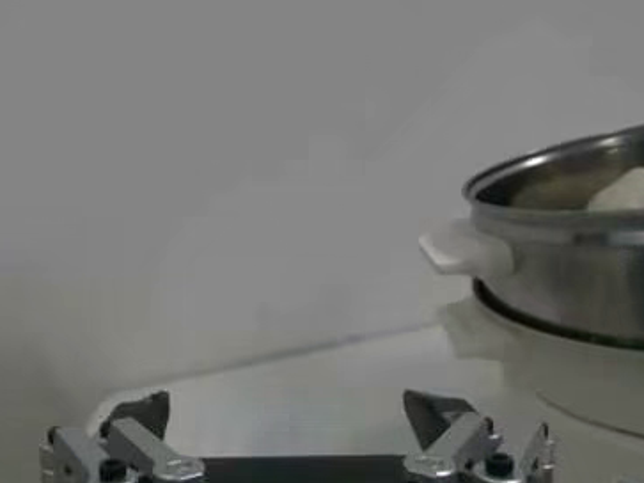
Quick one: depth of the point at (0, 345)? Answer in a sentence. It's 73.9 cm away.
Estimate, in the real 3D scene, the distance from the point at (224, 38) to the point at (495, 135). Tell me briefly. About 33.8 cm.
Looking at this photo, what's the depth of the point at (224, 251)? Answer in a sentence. It's 73.2 cm away.
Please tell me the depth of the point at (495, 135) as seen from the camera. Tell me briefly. Approximately 72.5 cm.
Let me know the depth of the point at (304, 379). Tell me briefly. Roughly 68.7 cm from the viewpoint.
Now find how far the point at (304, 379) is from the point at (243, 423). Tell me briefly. Somewhere around 10.4 cm.
